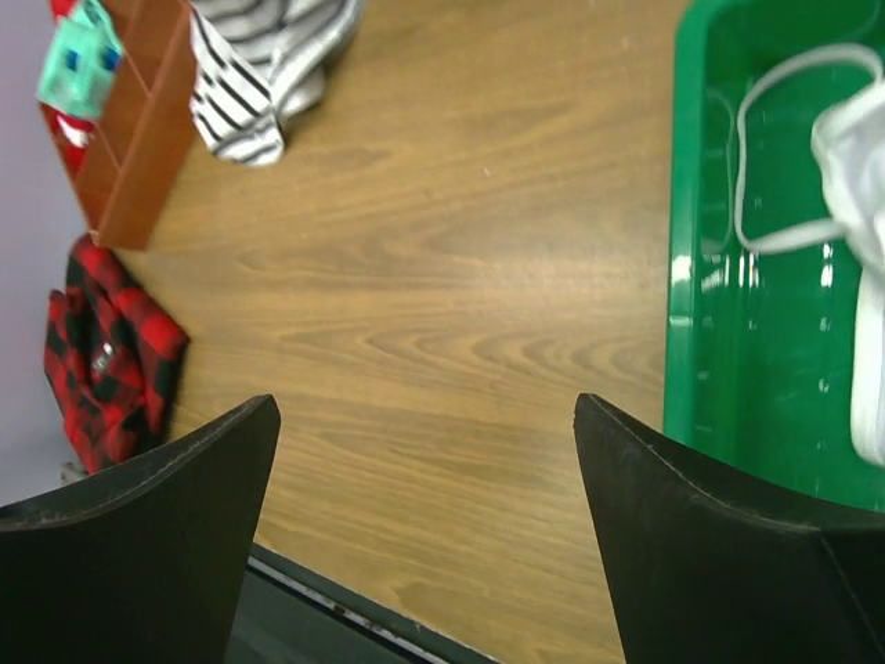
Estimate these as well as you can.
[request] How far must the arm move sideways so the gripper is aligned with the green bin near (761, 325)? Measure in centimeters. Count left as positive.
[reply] -14.5
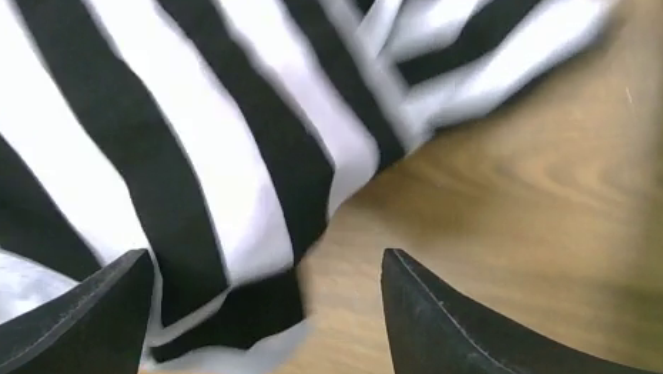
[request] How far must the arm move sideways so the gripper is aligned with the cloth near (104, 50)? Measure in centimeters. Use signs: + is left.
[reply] 4.6
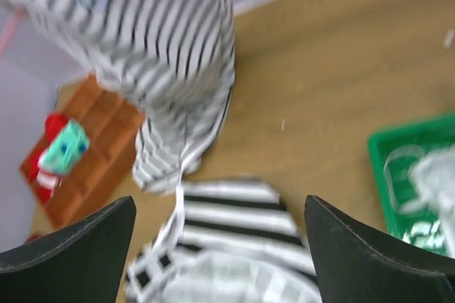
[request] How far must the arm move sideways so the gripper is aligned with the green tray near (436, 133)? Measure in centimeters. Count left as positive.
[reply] -26.1
